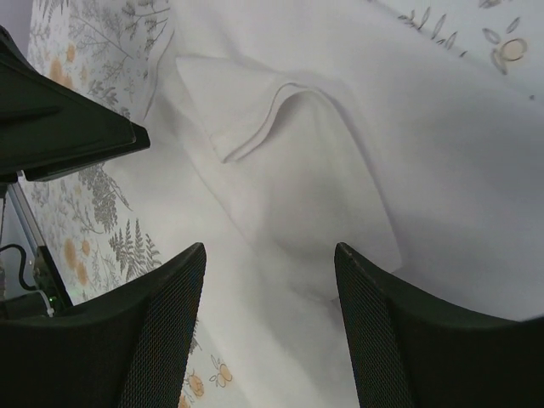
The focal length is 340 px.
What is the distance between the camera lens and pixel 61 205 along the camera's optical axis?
16.91 inches

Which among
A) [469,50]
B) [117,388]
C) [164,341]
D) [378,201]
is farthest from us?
[378,201]

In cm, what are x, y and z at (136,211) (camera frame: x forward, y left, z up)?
(30.2, 12.3, -0.3)

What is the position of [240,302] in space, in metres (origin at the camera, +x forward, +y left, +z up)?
(0.222, 0.021, -0.063)

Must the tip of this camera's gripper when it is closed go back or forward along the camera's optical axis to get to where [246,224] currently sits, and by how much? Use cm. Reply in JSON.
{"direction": "forward", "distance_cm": 6.3}

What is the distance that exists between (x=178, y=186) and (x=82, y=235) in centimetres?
20.8

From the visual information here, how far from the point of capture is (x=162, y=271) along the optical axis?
107 mm

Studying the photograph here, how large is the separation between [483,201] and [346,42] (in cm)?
9.5

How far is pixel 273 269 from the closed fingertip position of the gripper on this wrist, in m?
0.055

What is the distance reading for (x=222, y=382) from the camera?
0.794 ft

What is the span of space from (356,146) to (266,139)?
58mm

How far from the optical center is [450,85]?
0.433ft

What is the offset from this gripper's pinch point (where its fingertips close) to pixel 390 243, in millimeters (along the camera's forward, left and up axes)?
(4, -56, 3)

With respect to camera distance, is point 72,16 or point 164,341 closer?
point 164,341

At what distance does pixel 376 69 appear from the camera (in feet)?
0.494

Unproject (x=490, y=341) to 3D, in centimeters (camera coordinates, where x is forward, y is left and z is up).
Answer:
(4.4, -2.9, -1.8)

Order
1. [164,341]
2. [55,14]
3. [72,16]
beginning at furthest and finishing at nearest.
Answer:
[55,14] > [72,16] > [164,341]

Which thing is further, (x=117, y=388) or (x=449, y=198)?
(x=449, y=198)

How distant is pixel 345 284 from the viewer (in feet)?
0.422

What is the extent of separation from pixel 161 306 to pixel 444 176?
0.386 ft

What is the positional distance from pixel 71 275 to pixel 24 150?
1.058 feet

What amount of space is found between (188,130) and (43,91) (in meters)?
0.097

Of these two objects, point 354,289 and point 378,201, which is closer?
point 354,289

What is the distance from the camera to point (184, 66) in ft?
0.735

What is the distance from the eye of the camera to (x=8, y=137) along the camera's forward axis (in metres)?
0.155

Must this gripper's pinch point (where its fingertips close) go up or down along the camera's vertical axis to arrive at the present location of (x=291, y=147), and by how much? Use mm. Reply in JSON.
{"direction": "up", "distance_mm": 52}

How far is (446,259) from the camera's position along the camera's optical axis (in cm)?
13.8
